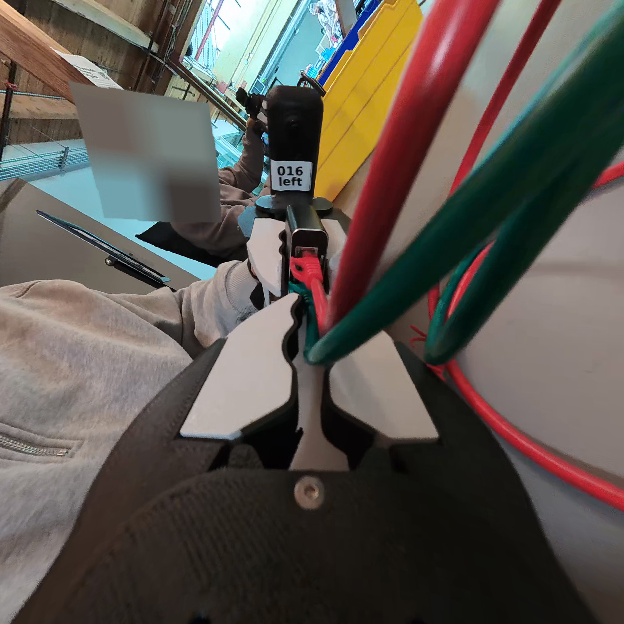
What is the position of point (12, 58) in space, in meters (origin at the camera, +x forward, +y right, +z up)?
(1.326, -1.515, 1.286)

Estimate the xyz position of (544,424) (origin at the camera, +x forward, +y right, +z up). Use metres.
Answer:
(0.098, 0.087, -0.042)

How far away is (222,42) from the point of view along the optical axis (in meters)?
4.951

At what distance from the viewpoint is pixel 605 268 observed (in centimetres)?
10.6

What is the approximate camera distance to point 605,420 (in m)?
0.086

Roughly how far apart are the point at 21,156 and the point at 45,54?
10.231ft

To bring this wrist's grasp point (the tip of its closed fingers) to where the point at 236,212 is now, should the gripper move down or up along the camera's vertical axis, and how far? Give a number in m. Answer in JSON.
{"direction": "up", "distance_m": 0.354}

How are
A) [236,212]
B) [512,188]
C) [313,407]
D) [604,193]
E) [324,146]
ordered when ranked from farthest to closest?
1. [236,212]
2. [324,146]
3. [313,407]
4. [604,193]
5. [512,188]

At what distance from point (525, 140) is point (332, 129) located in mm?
420

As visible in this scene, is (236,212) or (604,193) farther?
(236,212)

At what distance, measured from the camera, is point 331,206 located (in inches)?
9.52

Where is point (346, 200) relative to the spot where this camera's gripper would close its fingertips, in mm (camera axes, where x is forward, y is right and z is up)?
(247, 52, 160)

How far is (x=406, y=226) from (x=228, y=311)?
25.4cm

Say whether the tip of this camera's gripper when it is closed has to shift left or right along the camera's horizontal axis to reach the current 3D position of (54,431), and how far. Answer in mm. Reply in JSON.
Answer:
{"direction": "left", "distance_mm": 224}

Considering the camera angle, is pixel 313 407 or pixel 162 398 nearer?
pixel 162 398

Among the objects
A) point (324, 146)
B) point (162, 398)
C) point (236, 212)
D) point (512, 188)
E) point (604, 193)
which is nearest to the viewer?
point (512, 188)

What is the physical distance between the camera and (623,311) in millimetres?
96

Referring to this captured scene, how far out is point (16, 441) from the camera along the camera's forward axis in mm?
209

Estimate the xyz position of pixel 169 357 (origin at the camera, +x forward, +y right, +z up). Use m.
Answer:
(0.309, -0.168, -0.054)

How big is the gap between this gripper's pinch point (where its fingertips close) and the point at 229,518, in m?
0.109

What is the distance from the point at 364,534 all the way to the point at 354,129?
0.459 m

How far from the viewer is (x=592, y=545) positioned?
0.251 ft

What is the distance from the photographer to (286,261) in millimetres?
170

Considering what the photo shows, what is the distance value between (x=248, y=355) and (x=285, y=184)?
21.8 centimetres

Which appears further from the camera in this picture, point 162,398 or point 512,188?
point 162,398

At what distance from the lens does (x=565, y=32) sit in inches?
7.70

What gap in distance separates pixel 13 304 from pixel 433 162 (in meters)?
0.475
